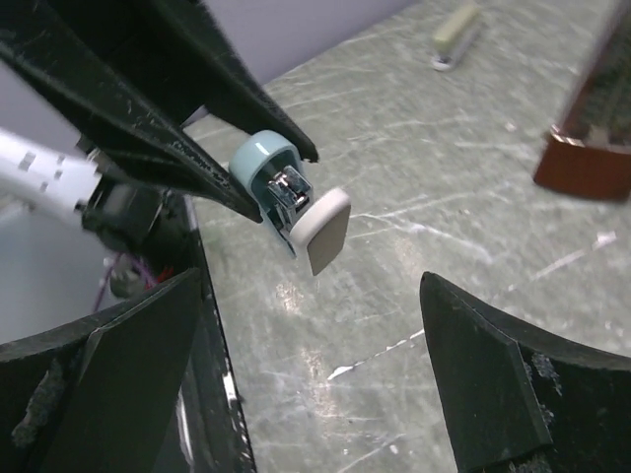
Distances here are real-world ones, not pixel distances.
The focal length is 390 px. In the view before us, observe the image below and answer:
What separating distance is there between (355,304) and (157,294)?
0.337 m

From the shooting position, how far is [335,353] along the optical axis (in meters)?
0.416

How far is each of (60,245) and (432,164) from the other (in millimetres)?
594

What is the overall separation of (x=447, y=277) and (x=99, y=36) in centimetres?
37.3

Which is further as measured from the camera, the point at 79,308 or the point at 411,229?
the point at 79,308

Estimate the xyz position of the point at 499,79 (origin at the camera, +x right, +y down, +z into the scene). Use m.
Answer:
(0.244, -0.213, 0.530)

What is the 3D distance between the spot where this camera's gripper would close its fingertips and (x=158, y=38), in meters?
0.115

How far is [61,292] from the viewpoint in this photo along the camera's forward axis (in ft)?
1.895

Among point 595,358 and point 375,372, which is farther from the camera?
point 375,372

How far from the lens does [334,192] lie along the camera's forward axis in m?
0.154

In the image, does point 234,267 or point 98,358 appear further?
point 234,267

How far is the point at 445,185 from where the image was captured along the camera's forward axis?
0.475 meters

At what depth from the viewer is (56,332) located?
0.087 meters

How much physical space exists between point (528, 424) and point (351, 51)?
67.9 cm

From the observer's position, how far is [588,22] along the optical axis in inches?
20.98

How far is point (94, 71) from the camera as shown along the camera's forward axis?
13.6 centimetres

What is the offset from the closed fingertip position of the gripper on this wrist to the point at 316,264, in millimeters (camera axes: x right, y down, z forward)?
(3, -4, 38)

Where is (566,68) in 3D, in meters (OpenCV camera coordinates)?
(0.321, -0.218, 0.506)

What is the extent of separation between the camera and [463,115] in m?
0.518

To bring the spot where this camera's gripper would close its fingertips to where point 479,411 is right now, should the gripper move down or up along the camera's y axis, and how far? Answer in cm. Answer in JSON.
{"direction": "down", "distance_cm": 2.4}

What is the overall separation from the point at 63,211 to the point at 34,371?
419mm

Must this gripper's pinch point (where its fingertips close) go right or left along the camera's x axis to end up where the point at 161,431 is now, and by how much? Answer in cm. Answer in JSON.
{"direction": "left", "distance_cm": 4.3}

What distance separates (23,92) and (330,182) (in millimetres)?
500

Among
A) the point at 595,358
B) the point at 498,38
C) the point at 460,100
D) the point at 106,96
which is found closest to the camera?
the point at 595,358

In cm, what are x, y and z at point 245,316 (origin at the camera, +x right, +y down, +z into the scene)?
(-9.3, 10.0, 47.0)

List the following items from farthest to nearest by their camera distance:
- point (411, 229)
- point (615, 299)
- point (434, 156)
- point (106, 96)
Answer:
point (434, 156)
point (411, 229)
point (615, 299)
point (106, 96)

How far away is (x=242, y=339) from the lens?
456 mm
